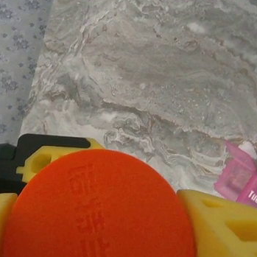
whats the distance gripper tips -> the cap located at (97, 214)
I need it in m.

Looks like 0.016 m.

